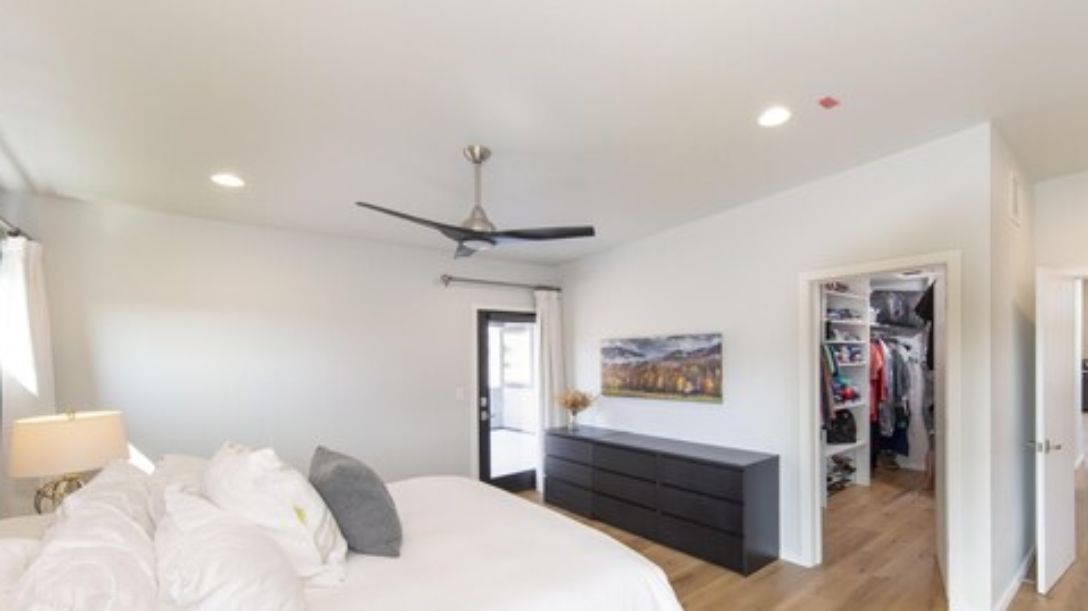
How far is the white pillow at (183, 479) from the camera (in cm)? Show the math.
Edge pixels: (161, 456), (161, 516)
Actual span ≈ 23.2 cm
Apparent span = 516 - 456 = 60 px
Focal length ≈ 510 px
Distance from the camera = focal length · actual span / apparent span = 510 · 23.2 / 60 = 197.2 cm
